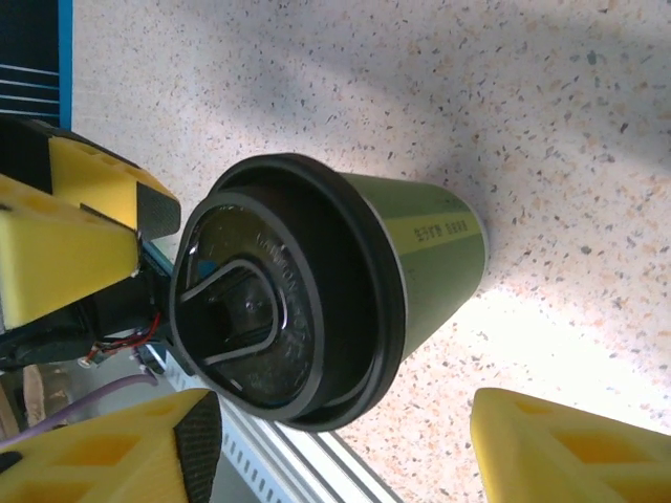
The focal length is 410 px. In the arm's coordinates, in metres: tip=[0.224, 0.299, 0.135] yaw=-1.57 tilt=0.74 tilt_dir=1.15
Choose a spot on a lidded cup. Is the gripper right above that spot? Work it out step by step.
Lidded cup: at (315, 304)
Going straight down, the gripper lands at: (379, 384)
Error right in the image ≈ -0.010 m
Error up in the image ≈ 0.022 m
Image right, in the arm's axes = (cos(yaw), sin(yaw)) = (cos(-1.57), sin(-1.57)) = (0.001, -1.000)
Image up, in the arm's axes = (-sin(yaw), cos(yaw)) = (1.000, 0.001)
Move = error right × image right + error up × image up = -0.010 × (0.001, -1.000) + 0.022 × (1.000, 0.001) = (0.022, 0.010) m
New position = tip + move = (0.224, 0.299) + (0.022, 0.010) = (0.246, 0.309) m
Length of the move = √(0.022² + 0.010²) = 0.024 m
Lined up (within 0.02 m)? 0.024 ≥ 0.02, so no
